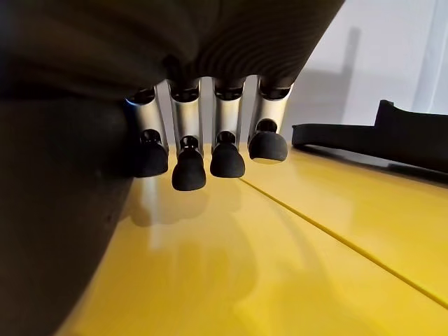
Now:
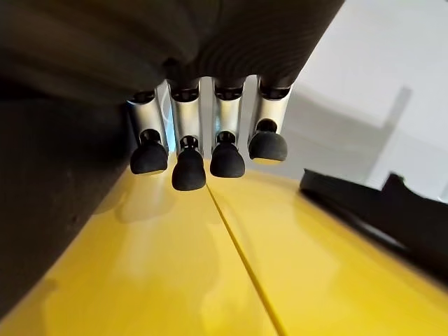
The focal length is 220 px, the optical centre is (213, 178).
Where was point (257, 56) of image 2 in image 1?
on the gripper
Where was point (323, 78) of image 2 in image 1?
hidden
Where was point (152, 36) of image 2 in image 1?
on the gripper
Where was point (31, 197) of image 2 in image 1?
on the gripper
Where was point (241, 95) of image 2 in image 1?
on the gripper
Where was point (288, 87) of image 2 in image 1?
on the gripper
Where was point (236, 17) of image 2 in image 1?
on the gripper
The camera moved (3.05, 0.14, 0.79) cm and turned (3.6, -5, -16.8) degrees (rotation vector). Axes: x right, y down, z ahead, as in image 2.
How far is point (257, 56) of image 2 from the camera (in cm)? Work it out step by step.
In image 1: it moves with the camera, so can't triangulate
Depth ≈ 7.4 cm
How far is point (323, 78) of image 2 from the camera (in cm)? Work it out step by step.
In image 1: hidden, so can't triangulate
Depth ≈ 54.4 cm
